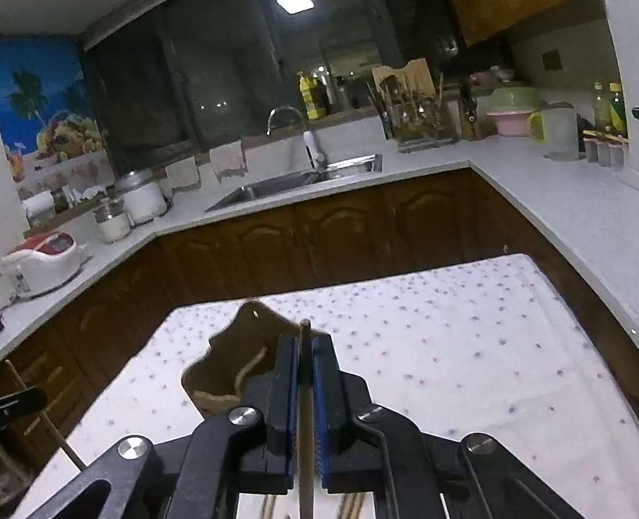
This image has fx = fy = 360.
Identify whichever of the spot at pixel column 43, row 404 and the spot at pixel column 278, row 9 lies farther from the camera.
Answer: The spot at pixel column 278, row 9
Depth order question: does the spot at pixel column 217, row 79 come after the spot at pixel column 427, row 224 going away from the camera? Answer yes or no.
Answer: Yes
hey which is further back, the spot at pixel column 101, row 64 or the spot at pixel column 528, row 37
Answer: The spot at pixel column 101, row 64
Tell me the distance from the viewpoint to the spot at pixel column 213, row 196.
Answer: 191 cm
